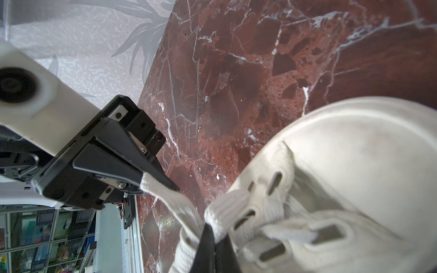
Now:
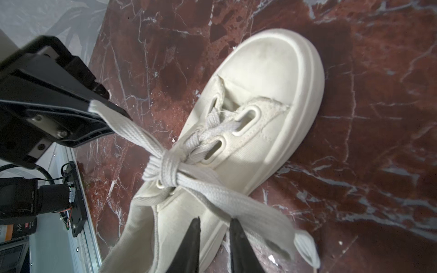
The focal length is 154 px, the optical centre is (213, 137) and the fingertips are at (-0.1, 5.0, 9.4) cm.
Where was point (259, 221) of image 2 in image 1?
out of view
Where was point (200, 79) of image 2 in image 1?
[255, 118]
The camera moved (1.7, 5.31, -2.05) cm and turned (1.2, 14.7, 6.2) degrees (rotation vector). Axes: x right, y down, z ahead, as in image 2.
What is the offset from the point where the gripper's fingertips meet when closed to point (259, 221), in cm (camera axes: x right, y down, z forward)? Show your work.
Same point in image 1: out of view, so can't triangulate
Depth by eye ≈ 8.6 cm
Right of the camera ≈ 2.6 cm
Down from the camera ≈ 4.4 cm
Offset = (right, down, depth) − fingertips = (2.6, 4.4, 8.6) − (-0.1, 5.0, 9.4) = (2.7, -0.6, -0.8) cm
Would the fingertips close on that exact spot? maybe
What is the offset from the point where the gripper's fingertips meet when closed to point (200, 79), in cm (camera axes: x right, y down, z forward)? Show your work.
Same point in image 1: (255, 118)
Lens distortion: small, but non-square pixels can throw off triangulation
Depth by eye ≈ 20.8 cm
Right of the camera ≈ -1.7 cm
Down from the camera ≈ -7.3 cm
Offset = (right, down, depth) − fingertips = (-1.7, -7.3, 20.8) − (-0.1, 5.0, 9.4) = (-1.6, -12.3, 11.4) cm
Would the fingertips close on that exact spot? no
